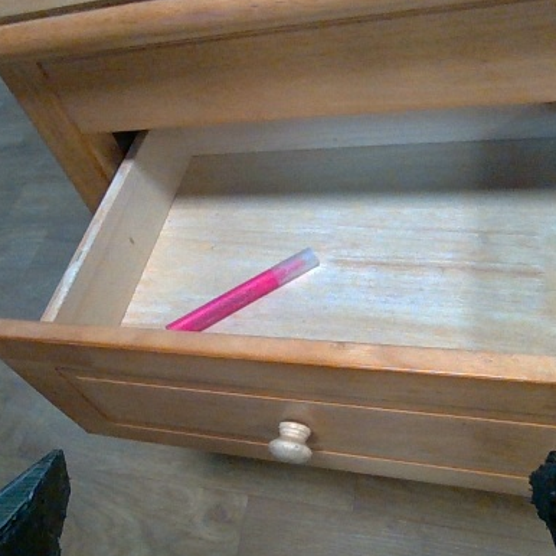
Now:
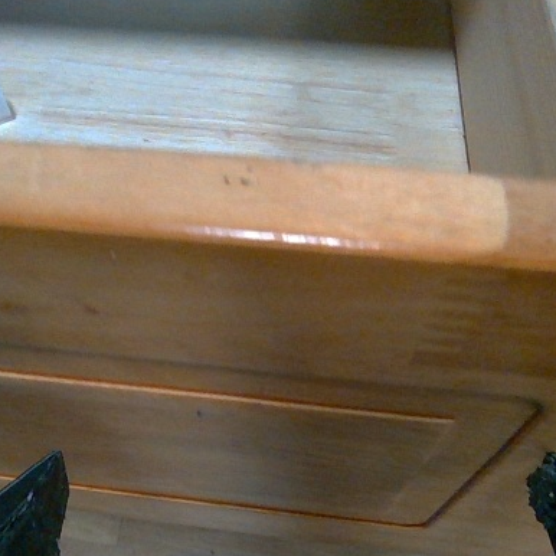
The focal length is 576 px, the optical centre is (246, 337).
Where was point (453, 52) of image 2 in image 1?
out of view
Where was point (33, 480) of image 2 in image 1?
on the gripper
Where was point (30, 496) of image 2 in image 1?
on the gripper
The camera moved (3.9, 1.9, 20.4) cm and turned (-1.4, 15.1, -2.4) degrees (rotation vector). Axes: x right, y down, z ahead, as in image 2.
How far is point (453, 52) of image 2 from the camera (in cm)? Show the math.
Match in image 1: out of view, so can't triangulate
Depth by eye ≈ 24.9 cm
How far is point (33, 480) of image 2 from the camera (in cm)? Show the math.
Match in image 1: it moves with the camera, so can't triangulate
Depth by eye ≈ 8.7 cm
